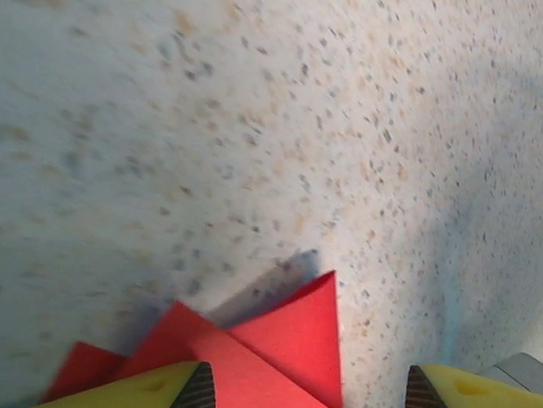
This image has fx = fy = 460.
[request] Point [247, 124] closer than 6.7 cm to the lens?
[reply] nope
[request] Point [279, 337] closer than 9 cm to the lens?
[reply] nope
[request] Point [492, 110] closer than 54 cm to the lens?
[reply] yep
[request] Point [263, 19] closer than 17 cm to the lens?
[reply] yep
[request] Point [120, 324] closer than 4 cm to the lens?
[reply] nope
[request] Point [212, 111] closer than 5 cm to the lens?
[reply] nope
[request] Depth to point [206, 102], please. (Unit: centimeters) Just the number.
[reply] 9.6
